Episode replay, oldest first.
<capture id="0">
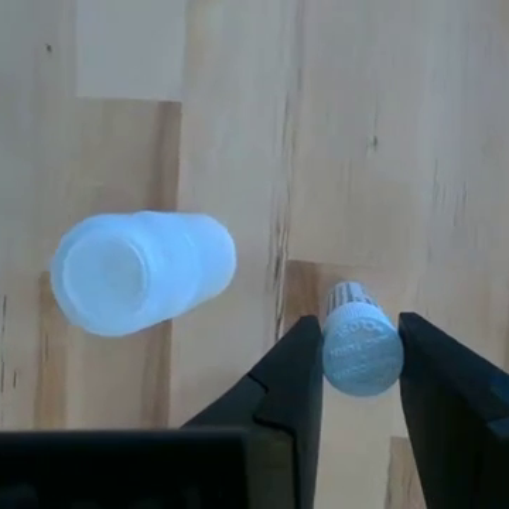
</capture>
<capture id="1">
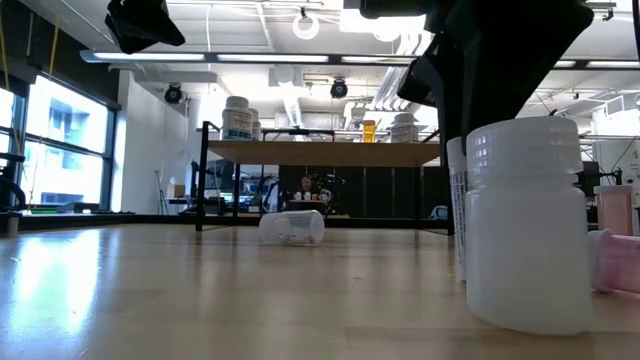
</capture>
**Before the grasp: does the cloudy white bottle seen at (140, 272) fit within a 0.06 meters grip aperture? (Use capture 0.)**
Yes

